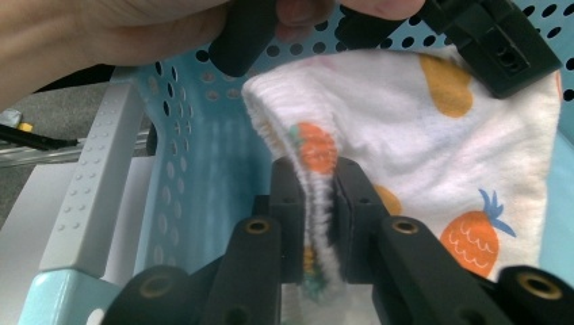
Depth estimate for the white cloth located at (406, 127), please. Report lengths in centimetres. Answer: 11.9 cm.
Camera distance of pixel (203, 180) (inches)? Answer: 7.6 in.
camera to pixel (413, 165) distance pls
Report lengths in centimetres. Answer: 11.8 cm.
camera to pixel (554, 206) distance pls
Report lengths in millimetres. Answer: 179 mm.
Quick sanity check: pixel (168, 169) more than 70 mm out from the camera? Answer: Yes.
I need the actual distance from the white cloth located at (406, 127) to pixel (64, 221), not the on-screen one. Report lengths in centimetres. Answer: 12.3 cm.
